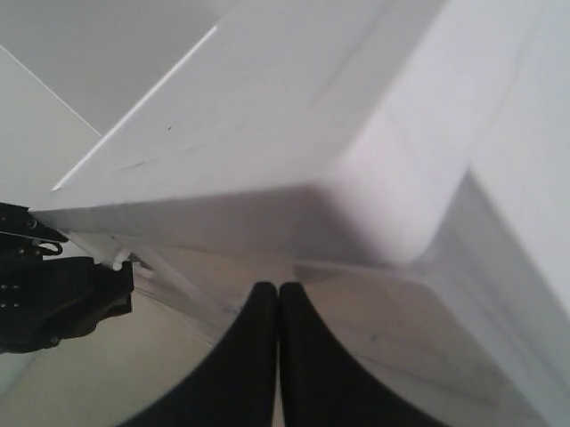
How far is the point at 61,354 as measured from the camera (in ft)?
2.66

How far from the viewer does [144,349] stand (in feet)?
1.99

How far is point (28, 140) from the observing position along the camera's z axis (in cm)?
87.5

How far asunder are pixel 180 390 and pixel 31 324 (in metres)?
0.28

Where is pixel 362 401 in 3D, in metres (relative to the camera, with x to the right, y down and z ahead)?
(0.012, 0.030, 0.065)

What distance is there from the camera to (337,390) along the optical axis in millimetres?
68

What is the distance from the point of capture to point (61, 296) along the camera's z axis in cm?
30.3

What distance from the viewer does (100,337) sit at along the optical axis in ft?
2.45

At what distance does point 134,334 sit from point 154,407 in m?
0.66

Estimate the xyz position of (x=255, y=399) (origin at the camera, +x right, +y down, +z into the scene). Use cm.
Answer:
(-0.4, 3.0, 6.5)

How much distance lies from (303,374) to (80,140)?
0.98 metres

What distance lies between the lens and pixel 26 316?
11.63 inches

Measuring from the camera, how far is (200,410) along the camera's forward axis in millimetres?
62

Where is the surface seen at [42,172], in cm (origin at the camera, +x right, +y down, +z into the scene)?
(-48.2, -4.6, 88.4)

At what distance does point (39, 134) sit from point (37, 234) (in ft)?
2.19

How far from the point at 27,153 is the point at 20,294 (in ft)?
2.20

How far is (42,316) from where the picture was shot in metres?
0.30
